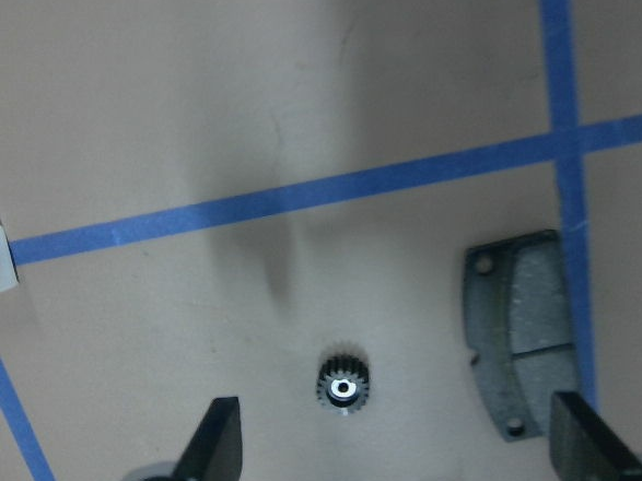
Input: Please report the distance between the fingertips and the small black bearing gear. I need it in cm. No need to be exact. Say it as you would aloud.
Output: five centimetres
